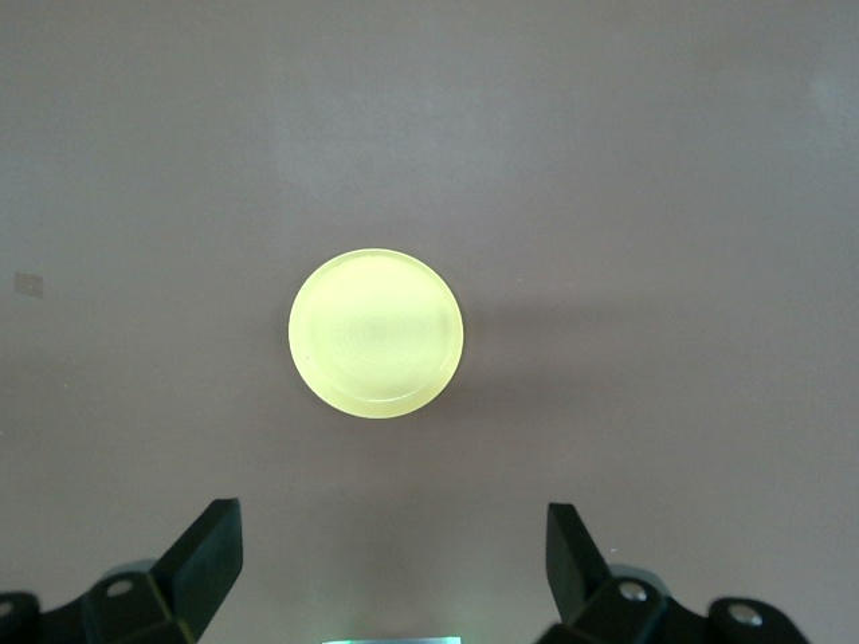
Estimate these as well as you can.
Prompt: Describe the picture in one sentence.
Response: A round, pale yellow-green plate-like dish sits on a plain grey surface, with two black gripper fingers reaching in from the bottom corners.

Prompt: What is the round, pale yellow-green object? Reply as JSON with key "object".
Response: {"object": "plate"}

Prompt: How far do I need to slide sideways to line up with the yellow plate at (377, 334)? Tell me briefly.
Response: It's 4.5 cm left.

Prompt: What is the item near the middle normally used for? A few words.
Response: Serving or holding food

